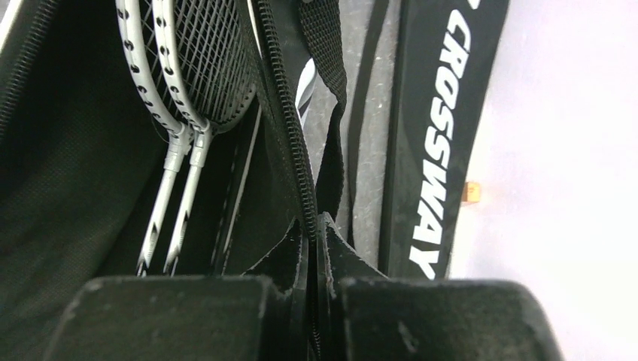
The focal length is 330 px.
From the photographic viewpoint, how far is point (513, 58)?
51.5 cm

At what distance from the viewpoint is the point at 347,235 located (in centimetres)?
38.1

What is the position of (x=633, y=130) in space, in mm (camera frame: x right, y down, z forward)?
(365, -59, 374)

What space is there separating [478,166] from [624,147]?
173 mm

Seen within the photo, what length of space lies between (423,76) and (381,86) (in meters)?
0.066

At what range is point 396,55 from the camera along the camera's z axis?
16.60 inches

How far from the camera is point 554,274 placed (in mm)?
405

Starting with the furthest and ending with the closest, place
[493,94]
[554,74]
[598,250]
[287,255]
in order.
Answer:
[493,94]
[554,74]
[598,250]
[287,255]

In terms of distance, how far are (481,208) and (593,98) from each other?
200 millimetres

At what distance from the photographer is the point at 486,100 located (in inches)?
21.03

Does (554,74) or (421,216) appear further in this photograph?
(554,74)

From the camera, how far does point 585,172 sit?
401 mm

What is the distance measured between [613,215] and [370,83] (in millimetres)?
320

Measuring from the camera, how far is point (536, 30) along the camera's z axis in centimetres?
49.4

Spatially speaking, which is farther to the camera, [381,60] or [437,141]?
[437,141]

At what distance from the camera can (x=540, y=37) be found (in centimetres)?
48.7

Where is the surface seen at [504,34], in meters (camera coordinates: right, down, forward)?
(0.312, -0.246, 0.538)

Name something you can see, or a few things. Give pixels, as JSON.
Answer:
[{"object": "black webbing strap", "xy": [332, 68]}]
